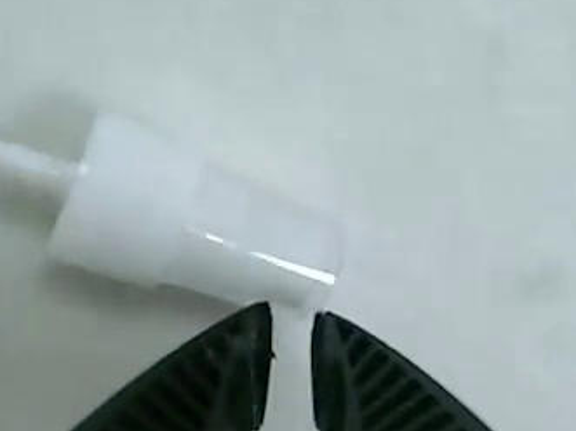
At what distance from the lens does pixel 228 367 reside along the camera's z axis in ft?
0.392

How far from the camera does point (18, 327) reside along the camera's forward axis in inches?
5.85

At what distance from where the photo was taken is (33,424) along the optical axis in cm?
15.2

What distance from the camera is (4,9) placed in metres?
0.138

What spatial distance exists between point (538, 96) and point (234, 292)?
0.233ft

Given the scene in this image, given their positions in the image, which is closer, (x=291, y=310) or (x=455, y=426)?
(x=455, y=426)

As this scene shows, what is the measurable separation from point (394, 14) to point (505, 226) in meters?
0.048

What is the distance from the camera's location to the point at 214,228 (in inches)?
5.61

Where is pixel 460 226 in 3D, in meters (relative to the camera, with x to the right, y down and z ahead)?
(0.035, 0.002, 0.156)

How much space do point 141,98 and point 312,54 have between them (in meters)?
0.032

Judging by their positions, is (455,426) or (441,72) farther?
(441,72)

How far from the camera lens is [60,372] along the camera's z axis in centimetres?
15.0

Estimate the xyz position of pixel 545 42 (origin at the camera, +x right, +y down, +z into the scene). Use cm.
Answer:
(5.0, -3.4, 15.3)

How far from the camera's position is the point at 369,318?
15.8 cm

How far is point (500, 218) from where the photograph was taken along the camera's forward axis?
157mm

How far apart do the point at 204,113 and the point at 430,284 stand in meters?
0.056

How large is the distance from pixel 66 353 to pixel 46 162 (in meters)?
0.036

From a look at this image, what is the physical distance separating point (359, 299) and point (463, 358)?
27mm

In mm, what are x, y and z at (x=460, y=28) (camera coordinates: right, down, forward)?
(33, -35, 148)

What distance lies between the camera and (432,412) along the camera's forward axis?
10.7 centimetres
